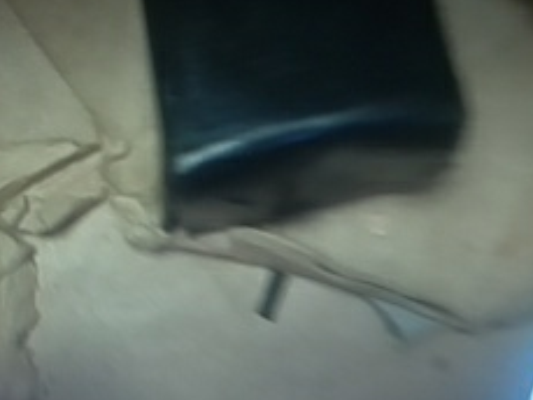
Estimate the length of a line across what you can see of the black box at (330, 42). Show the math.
Real size ~ 4.0 cm
Edge pixels: (151, 64), (440, 29)
Size in the image = sqrt((440 - 151)**2 + (64 - 29)**2) = 291 px
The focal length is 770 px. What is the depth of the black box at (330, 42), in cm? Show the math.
Depth = focal length * real size / size in the image = 770 * 4.0 / 291 = 10.6 cm
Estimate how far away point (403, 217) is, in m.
0.118
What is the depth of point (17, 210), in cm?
11.5
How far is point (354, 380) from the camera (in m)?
0.110
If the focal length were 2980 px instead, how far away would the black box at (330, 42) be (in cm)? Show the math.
Depth = focal length * real size / size in the image = 2980 * 4.0 / 291 = 41.0 cm
